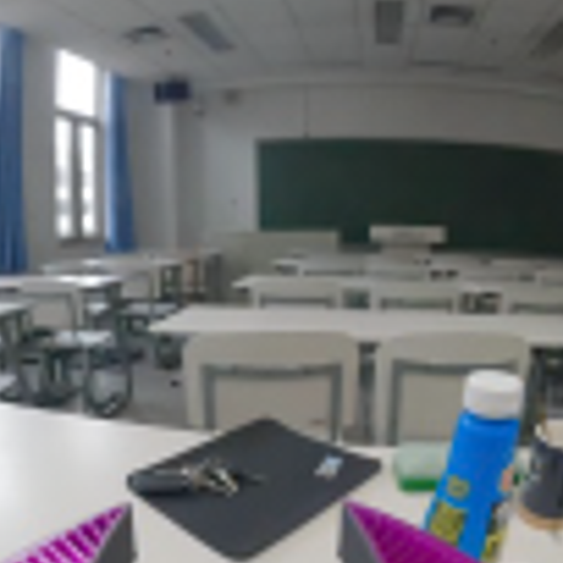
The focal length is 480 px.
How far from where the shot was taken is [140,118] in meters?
5.746

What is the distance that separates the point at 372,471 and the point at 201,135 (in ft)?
19.879

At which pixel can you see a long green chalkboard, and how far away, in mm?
(422,195), 5741 mm

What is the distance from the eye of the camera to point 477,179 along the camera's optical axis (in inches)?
221.16

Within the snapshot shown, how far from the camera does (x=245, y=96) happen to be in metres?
5.958

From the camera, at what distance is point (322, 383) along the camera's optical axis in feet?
3.857

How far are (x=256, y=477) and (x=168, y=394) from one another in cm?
250.3

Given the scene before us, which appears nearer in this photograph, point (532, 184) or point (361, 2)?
point (361, 2)

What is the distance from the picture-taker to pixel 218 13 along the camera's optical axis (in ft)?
12.265

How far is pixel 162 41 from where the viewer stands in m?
4.281

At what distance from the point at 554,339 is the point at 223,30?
4.081m

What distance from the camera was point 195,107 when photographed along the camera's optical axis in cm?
605.9

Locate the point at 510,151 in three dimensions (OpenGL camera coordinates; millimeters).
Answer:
(2929, 1698, -5515)

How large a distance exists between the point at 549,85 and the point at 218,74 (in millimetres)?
4247

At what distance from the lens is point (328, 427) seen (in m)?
1.216

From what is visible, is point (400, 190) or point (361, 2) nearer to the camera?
point (361, 2)

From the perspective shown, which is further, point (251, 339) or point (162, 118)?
point (162, 118)

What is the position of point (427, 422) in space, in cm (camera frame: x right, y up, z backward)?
(39.6, -36.4, -120.9)
